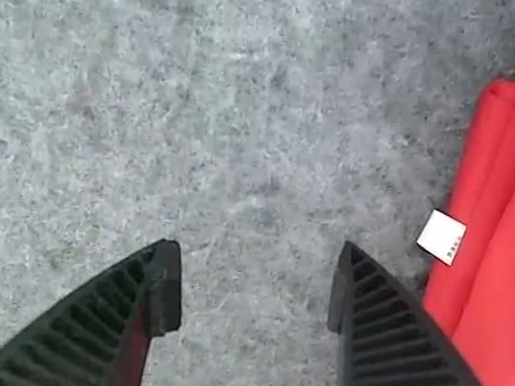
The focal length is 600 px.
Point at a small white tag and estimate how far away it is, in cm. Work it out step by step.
Pixel: (441, 238)
Opposite edges: (431, 255), (452, 218)
Apparent span = √((452 - 431)² + (255 - 218)²) = 43 px
True span ≈ 1.5 cm
Depth = focal length · true span / apparent span = 600 · 1.5 / 43 = 20.9 cm
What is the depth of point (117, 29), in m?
0.207
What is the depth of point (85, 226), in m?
0.230
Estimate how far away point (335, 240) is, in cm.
23.7
